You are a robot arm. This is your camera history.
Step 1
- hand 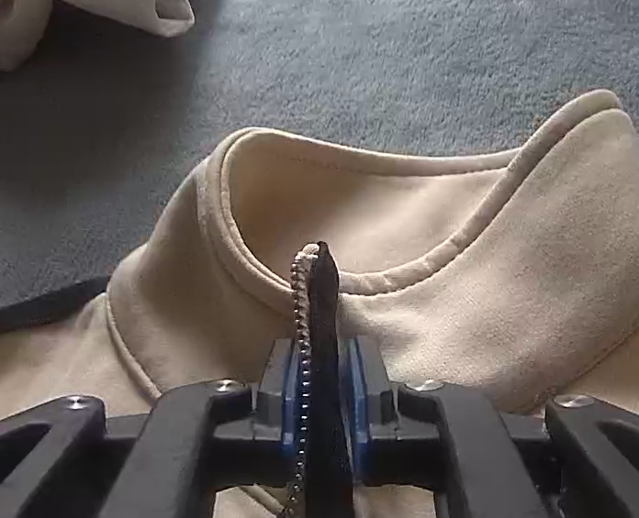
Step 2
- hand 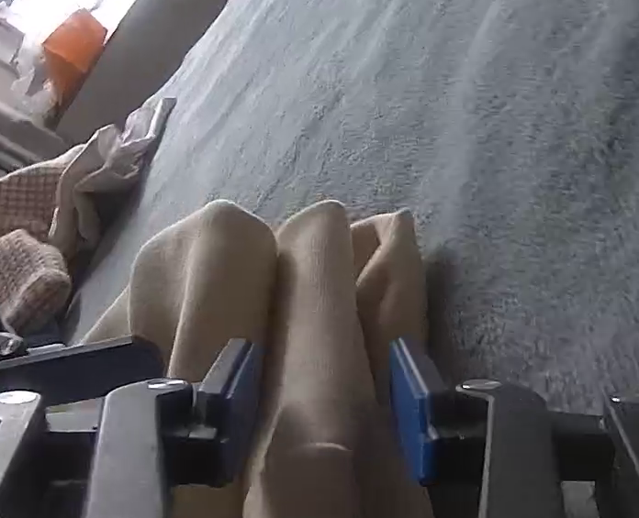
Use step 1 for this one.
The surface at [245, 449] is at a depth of 9.1 centimetres.
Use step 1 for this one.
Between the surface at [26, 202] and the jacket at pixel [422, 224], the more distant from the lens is the surface at [26, 202].
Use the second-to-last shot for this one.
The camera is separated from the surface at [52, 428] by 8.3 centimetres.
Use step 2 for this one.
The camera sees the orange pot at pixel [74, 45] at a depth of 188.0 centimetres.
